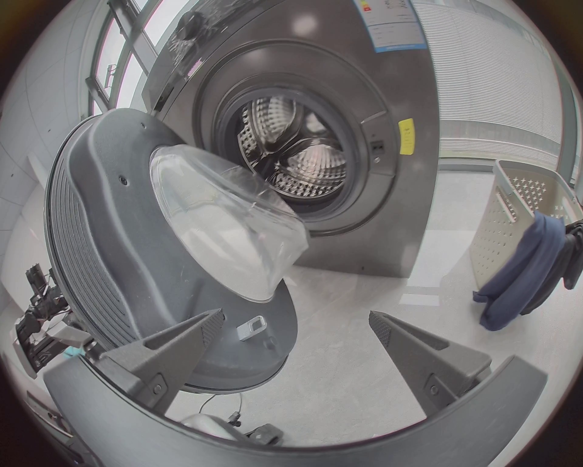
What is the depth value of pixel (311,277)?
65 cm, roughly.
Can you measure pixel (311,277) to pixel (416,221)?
Around 46 cm.
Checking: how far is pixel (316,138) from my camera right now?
Pixel (316,138) sits about 51 cm away.
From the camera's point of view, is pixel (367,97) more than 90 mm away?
Yes.
